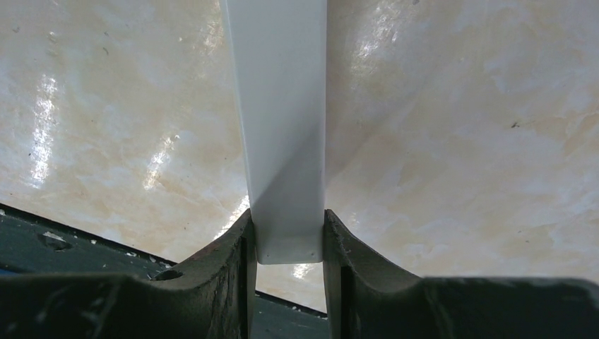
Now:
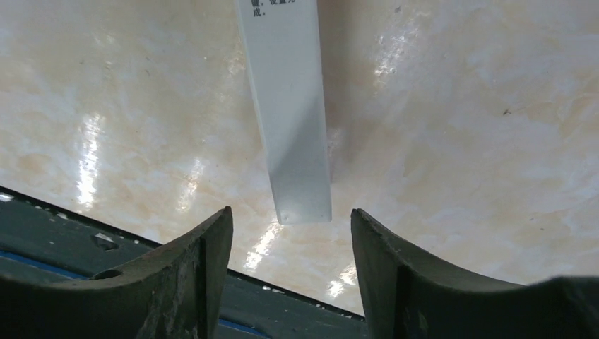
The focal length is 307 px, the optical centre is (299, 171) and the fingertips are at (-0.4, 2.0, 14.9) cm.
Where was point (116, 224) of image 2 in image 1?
[69, 223]
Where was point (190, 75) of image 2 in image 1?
[160, 59]
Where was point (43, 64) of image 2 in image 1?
out of view
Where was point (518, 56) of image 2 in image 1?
[538, 66]
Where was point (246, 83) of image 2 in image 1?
[229, 74]
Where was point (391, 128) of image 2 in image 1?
[392, 135]
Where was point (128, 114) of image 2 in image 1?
[81, 100]
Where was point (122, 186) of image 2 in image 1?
[75, 181]
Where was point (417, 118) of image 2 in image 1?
[422, 125]
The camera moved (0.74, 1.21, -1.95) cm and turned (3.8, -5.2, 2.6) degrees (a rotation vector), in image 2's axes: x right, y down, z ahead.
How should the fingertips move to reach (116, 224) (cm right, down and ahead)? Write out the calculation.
Same point in image 1: (69, 223)
Lens distortion: small
Corrected for the turn = (69, 223) rotated by (-3.8, 5.2, -2.6) degrees = (110, 250)
Shift in y = 250 - 224 = 26 px
Pixels from centre = 250 - 171 = 79 px
Depth = (focal length * move down - pixels from centre * move ahead) / shift = (307 * 1.21 - 79 * (-1.95)) / 26 = (371.47 - (-154.05)) / 26 = 525.52 / 26 = 20.2 cm
Right of the camera: about -12.2 cm
Down from the camera: about 3.6 cm
Offset = (right, down, depth) - fingertips = (-12.2, 3.6, 20.2) - (-0.4, 2.0, 14.9) = (-11.8, 1.6, 5.3) cm
Would closing now pinch that exact spot? no
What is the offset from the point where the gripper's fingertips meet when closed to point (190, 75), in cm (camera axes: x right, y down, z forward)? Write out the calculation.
Same point in image 1: (160, 59)
Lens distortion: small
Corrected for the turn = (160, 59) rotated by (-3.8, 5.2, -2.6) degrees = (191, 90)
Shift in y = 90 - 75 = 15 px
Pixels from centre = 90 - 171 = -81 px
Depth = (focal length * move down - pixels from centre * move ahead) / shift = (307 * 1.21 - (-81) * (-1.95)) / 15 = (371.47 - 157.95) / 15 = 213.52 / 15 = 14.2 cm
Right of the camera = (x - centre x) * depth / focal length = (190 - 299) * 14.2 / 307 = -5.0 cm
Down from the camera = (y - centre y) * depth / focal length = (75 - 171) * 14.2 / 307 = -4.4 cm
Offset = (right, down, depth) - fingertips = (-5.0, -4.4, 14.2) - (-0.4, 2.0, 14.9) = (-4.6, -6.4, -0.7) cm
Would closing now pinch that exact spot? no
